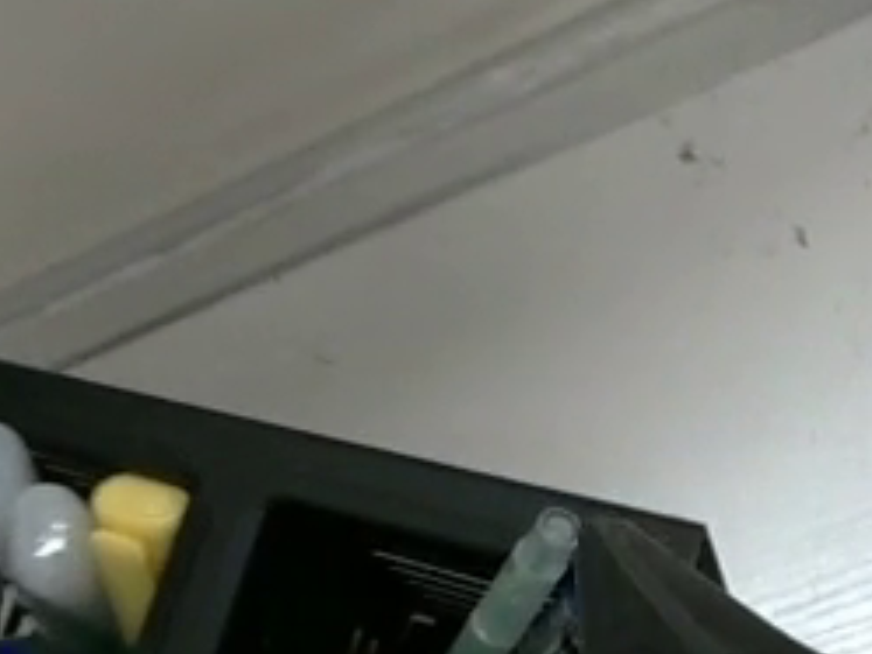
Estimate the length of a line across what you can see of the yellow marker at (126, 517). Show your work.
True size ≈ 1.9 cm
Opposite edges: (92, 505), (174, 535)
Apparent size = √((174 − 92)² + (535 − 505)²) = 87 px
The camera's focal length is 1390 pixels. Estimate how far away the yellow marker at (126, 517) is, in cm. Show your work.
Distance from the camera = focal length × true size / apparent size = 1390 × 1.9 / 87 = 30.4 cm
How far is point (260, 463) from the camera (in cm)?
28.4
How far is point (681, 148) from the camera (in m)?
0.428
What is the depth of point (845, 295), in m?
0.393
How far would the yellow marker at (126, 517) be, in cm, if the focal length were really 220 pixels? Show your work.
Distance from the camera = focal length × true size / apparent size = 220 × 1.9 / 87 = 4.8 cm
